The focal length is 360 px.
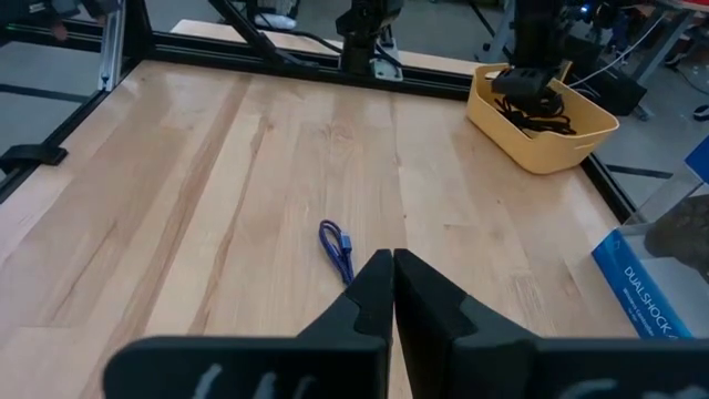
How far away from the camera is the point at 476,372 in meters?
0.05

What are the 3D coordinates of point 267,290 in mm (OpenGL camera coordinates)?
(-81, -82, -322)

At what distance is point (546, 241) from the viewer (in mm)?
420

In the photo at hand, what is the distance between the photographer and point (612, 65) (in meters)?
2.67

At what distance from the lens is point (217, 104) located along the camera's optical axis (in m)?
0.52

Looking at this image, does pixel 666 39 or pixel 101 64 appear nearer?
pixel 101 64

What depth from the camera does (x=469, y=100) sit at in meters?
0.57

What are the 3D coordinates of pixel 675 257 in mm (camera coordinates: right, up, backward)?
(301, -54, -333)

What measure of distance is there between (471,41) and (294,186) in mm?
3246

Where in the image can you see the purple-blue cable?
(338, 249)

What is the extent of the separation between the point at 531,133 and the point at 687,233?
0.25 meters

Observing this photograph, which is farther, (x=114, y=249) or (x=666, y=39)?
(x=666, y=39)

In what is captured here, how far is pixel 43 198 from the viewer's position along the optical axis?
35.8 cm

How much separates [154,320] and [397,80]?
0.50 m

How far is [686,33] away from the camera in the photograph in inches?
126.35

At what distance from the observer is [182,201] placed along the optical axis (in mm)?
382

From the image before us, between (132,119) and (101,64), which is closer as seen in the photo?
(132,119)

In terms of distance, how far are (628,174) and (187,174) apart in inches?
93.96
